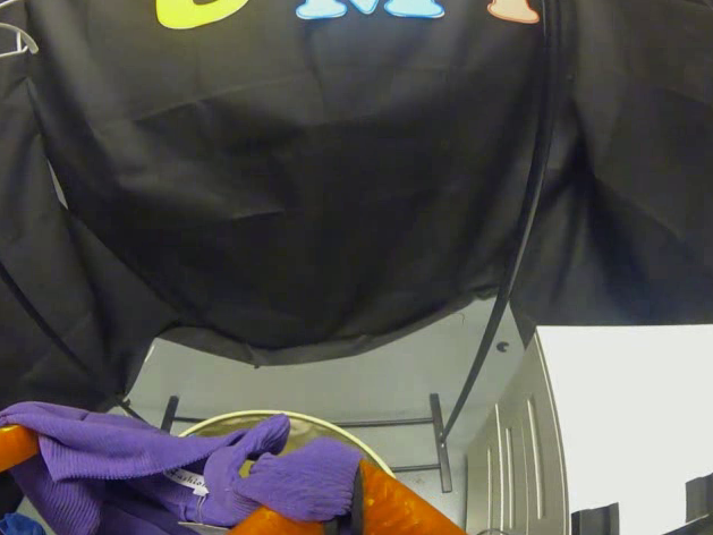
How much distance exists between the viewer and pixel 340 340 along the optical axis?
1193mm

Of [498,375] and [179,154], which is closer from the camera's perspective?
[179,154]

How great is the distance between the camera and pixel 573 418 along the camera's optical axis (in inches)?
12.91

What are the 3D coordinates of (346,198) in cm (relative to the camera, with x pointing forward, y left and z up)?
(90.3, 2.5, 19.8)

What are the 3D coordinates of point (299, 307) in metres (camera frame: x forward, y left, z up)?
(1.080, 0.172, -0.138)

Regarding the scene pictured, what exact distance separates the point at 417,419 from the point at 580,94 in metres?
1.163

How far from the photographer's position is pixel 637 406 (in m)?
0.325

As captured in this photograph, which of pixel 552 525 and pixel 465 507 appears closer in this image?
pixel 552 525

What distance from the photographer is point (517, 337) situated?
1148 mm

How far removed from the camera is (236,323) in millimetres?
1079

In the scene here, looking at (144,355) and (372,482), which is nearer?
(372,482)

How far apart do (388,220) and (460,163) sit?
0.867 feet

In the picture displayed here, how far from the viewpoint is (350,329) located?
117.1 cm

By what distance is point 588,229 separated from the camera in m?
0.924

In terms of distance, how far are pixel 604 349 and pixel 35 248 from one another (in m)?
1.272

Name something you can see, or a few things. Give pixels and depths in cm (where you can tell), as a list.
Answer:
- white cabinet (635, 417): 31.2 cm
- purple garment (126, 474)
- hamper (251, 419)

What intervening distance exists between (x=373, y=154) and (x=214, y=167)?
1.271ft

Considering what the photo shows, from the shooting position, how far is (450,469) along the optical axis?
813 millimetres
